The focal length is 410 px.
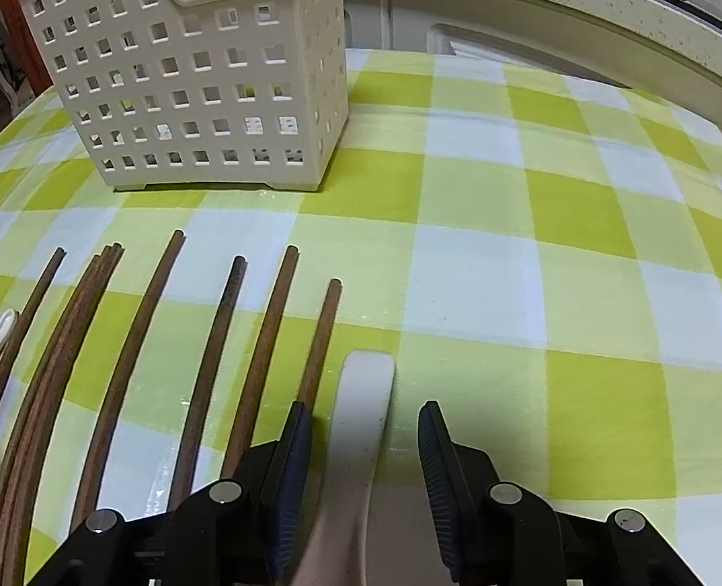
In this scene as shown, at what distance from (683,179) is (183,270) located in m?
0.314

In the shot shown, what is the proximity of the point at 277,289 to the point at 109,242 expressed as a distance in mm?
110

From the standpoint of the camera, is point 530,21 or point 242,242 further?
point 530,21

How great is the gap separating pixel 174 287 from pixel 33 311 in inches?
3.63

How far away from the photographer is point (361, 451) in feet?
0.418

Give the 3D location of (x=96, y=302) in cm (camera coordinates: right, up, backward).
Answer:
(-12.8, -0.3, -17.2)

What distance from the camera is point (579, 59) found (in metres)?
0.339

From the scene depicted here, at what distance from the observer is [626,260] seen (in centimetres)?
17.3

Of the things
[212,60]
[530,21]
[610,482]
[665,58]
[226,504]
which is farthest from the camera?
[530,21]

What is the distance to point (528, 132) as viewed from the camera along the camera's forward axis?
23.8 centimetres

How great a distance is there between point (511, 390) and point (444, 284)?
0.170ft

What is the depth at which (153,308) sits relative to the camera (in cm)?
16.7

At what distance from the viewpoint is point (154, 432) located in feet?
0.439

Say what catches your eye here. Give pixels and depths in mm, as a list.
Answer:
- perforated cream caddy (206, 86): 158 mm
- broad matte spoon (353, 476): 123 mm

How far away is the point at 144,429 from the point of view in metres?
0.134

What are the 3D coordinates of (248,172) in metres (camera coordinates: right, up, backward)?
(-0.057, 0.061, -0.199)

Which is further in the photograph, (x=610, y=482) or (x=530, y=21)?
(x=530, y=21)

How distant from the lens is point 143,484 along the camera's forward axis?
0.400ft
